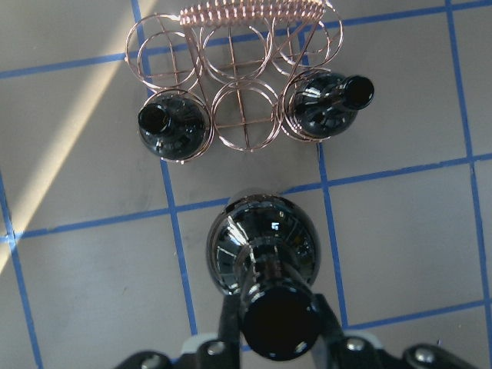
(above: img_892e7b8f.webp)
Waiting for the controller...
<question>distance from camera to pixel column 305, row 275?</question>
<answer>About 21.0 centimetres.</answer>
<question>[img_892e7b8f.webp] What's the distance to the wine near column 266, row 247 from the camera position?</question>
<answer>About 18.1 centimetres.</answer>
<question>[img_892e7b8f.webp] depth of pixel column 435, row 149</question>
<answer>About 55.8 centimetres.</answer>
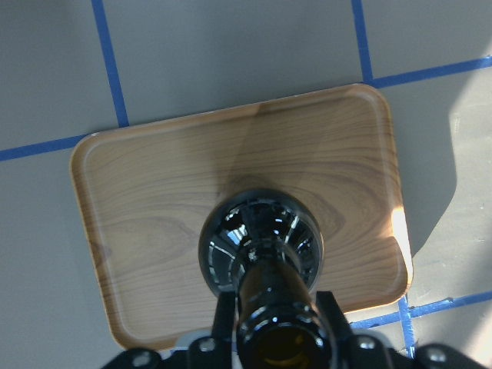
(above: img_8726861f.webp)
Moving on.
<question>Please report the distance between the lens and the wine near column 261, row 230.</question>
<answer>About 19.5 centimetres.</answer>
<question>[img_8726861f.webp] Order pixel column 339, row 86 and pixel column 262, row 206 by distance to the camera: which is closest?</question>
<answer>Pixel column 262, row 206.</answer>
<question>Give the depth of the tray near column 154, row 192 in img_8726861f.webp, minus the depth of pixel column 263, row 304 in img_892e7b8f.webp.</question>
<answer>22.2 centimetres.</answer>
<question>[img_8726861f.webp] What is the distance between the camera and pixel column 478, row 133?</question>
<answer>About 36.2 centimetres.</answer>
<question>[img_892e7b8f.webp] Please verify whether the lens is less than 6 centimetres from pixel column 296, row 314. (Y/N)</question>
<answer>N.</answer>
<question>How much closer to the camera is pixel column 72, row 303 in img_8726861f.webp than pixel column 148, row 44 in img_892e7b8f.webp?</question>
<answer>16.2 centimetres.</answer>
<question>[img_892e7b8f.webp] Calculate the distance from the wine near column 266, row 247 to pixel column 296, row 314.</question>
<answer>About 5.4 centimetres.</answer>
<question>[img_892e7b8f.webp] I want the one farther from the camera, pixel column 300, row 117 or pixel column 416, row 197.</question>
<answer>Pixel column 416, row 197.</answer>
